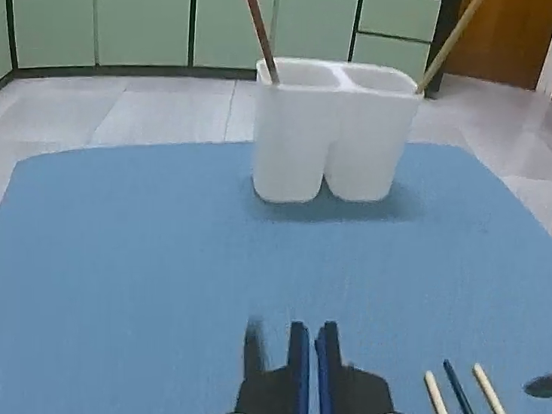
blue cloth position in the image: (159, 260)
pixel of the white two-compartment holder: (332, 139)
